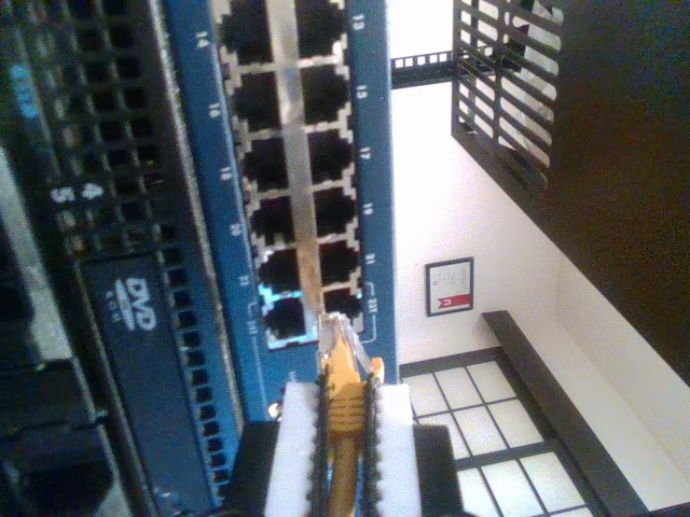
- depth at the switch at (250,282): 155 mm
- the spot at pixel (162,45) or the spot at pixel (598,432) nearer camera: the spot at pixel (162,45)
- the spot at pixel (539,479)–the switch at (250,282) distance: 3782 mm
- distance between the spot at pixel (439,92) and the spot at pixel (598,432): 2114 mm
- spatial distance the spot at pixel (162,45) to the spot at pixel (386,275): 75 mm
